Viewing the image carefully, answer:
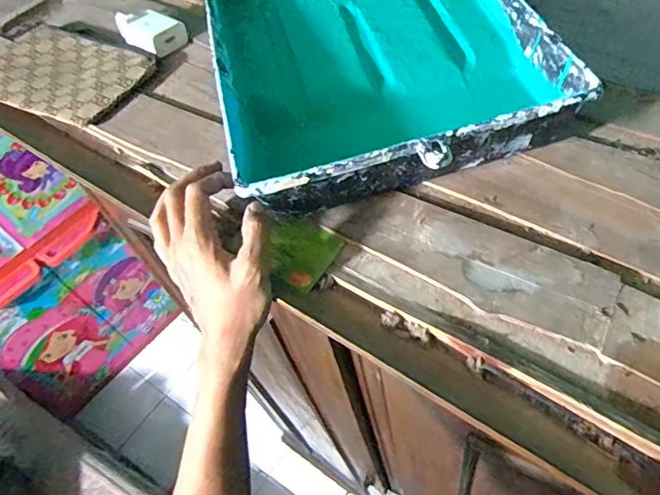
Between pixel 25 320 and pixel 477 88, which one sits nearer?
pixel 477 88

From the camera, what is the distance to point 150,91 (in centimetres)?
57.9

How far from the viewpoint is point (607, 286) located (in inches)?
13.66

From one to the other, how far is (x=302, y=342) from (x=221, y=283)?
0.900 meters

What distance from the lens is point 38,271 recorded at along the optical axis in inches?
76.59

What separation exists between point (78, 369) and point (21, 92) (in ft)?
6.697

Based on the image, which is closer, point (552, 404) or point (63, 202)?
point (552, 404)

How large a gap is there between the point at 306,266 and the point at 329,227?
37mm

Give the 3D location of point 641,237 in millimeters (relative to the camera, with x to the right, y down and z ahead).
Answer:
(238, -8, 368)

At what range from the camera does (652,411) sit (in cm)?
30.4

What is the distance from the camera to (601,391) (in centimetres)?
31.6

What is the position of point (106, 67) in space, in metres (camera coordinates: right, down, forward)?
(-0.253, -0.208, 0.603)

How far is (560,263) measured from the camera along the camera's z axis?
365 millimetres

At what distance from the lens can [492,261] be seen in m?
0.378

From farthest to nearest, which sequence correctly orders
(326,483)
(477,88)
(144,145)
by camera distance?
(326,483), (144,145), (477,88)

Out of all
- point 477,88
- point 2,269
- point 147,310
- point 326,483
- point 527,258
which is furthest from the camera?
point 147,310

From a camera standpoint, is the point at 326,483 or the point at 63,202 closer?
the point at 63,202

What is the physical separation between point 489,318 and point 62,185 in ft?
6.011

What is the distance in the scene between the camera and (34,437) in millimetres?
1950

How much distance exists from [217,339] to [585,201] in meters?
0.306

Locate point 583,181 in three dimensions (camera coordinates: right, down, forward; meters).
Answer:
(0.212, -0.055, 0.404)

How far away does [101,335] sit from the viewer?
2.383 m

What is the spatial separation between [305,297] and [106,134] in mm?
299
